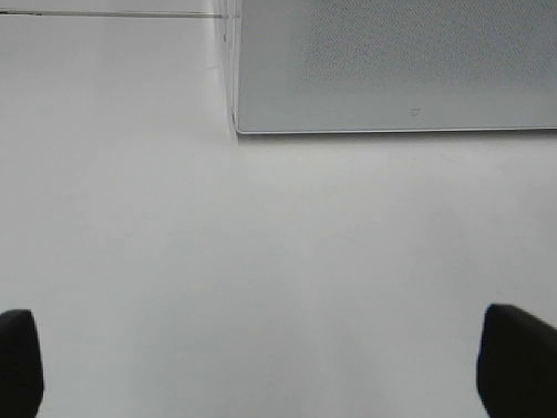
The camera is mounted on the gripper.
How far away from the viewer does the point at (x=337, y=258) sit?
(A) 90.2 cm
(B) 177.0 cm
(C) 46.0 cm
C
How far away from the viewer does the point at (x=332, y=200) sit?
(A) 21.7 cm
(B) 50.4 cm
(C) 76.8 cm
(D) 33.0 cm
B
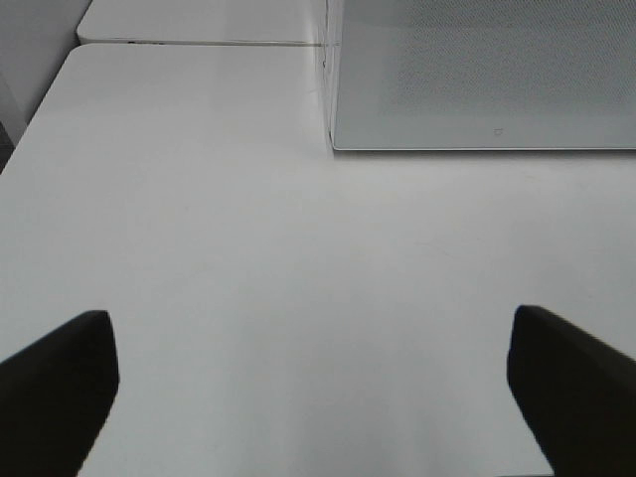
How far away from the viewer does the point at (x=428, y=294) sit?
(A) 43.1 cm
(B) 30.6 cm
A
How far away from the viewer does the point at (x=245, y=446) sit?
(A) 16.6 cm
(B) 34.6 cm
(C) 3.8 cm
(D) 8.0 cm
B
